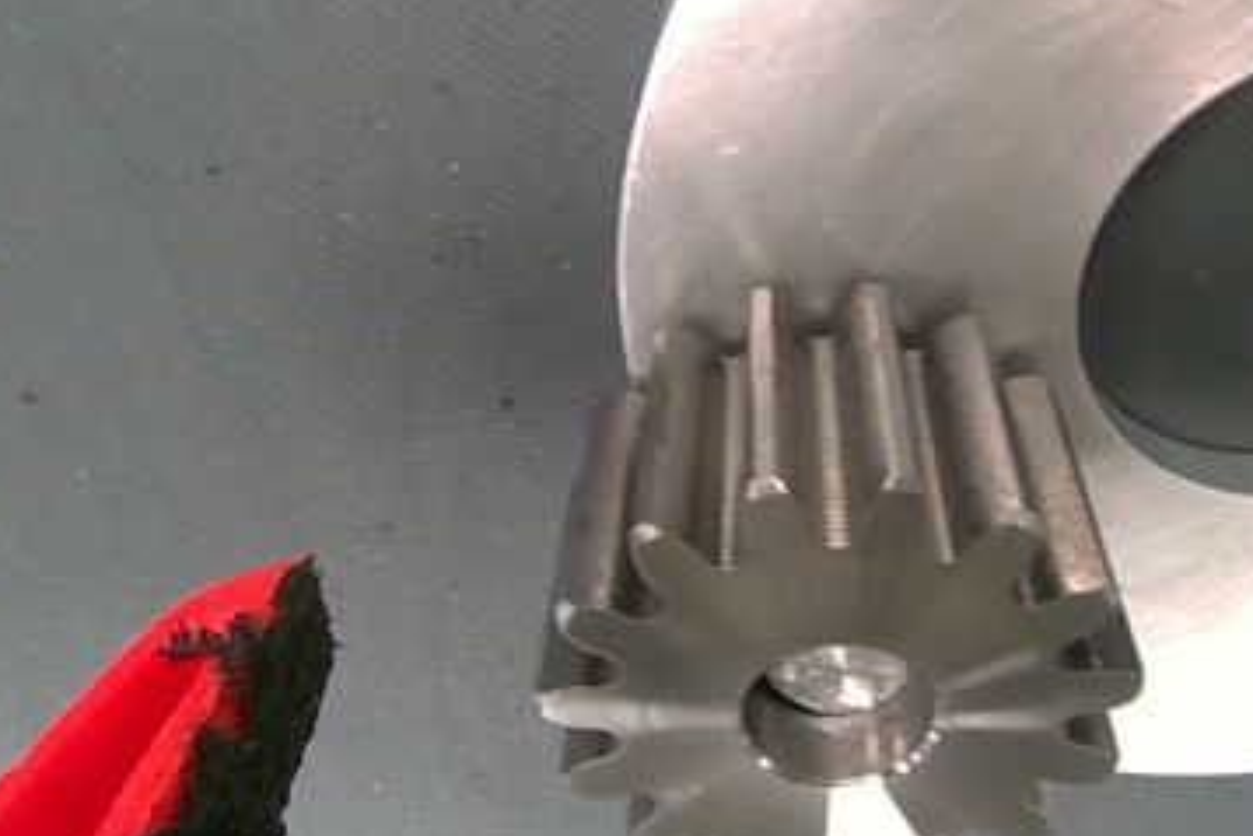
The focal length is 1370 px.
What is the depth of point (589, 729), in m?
0.113
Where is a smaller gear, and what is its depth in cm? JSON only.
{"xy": [834, 645], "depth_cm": 10.5}
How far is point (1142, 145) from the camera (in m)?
0.117
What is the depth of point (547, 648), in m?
0.111
